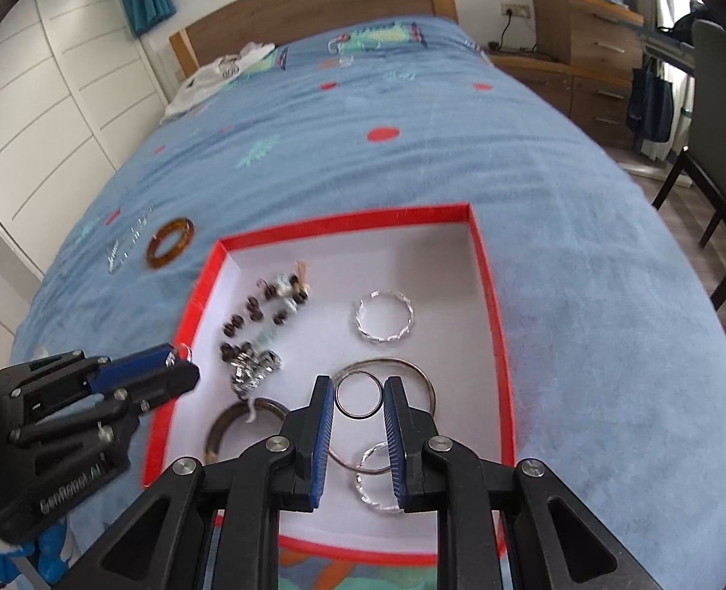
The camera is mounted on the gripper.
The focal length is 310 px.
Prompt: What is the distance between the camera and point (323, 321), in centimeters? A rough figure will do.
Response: 21 centimetres

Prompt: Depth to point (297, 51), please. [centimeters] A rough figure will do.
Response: 97 centimetres

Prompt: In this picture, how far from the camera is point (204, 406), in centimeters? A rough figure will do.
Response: 19 centimetres

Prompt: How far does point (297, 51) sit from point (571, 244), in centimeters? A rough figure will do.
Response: 133 centimetres

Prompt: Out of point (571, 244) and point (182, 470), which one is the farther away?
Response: Point (571, 244)

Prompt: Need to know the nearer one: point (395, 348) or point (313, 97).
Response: Point (395, 348)

